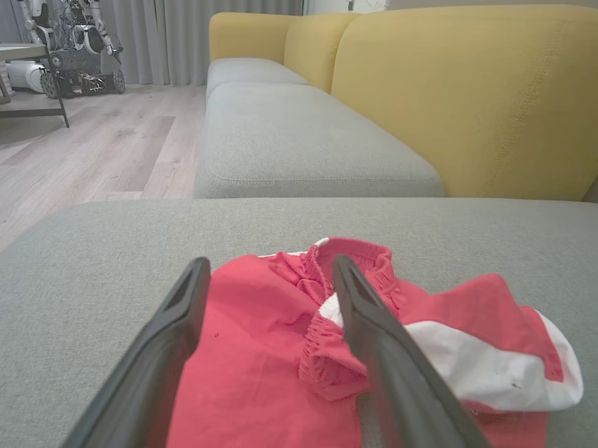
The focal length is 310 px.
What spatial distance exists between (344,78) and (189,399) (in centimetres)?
146.6

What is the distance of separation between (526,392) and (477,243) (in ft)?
0.80

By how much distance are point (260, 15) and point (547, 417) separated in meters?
3.05

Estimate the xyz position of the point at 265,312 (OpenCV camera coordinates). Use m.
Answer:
(-0.028, 0.074, 0.253)

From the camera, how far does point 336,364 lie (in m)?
0.18

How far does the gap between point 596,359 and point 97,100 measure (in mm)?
3168

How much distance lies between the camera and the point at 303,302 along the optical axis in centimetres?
24.8

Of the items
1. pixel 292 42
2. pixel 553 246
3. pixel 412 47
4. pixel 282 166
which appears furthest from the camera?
pixel 292 42

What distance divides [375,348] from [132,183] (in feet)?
4.66

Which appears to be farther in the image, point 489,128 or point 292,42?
point 292,42

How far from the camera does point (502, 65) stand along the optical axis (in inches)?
25.71

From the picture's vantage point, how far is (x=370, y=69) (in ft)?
3.88

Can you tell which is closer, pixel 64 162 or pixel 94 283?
pixel 94 283

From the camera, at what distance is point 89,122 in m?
1.95

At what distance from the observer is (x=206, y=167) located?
0.67 metres

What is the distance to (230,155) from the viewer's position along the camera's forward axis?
0.67 m

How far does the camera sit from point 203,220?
40.0 centimetres

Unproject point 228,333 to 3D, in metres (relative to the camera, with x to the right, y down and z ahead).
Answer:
(-0.052, 0.081, 0.221)

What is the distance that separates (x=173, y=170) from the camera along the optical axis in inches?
55.99

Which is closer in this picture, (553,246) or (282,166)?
(553,246)

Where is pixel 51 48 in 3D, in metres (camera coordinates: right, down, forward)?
(-2.239, -1.610, 2.592)

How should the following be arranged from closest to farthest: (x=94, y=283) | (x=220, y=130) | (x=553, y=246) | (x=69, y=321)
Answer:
(x=69, y=321)
(x=94, y=283)
(x=553, y=246)
(x=220, y=130)

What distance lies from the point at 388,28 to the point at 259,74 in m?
0.87
